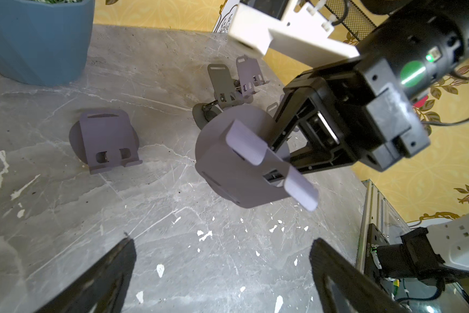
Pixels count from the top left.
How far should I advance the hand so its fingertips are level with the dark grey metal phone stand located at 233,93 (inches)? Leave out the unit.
11.9
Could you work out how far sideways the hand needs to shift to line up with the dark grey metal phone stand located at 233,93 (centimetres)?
right by 2.8
